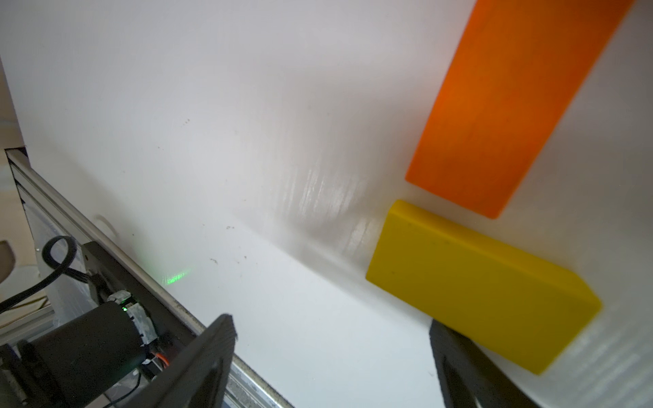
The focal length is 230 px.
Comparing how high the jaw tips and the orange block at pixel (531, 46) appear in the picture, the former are lower.
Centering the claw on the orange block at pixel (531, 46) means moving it 5 centimeters to the right and 9 centimeters up.
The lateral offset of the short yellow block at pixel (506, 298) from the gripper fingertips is 5 centimeters to the right.
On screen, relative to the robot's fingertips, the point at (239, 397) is lower.
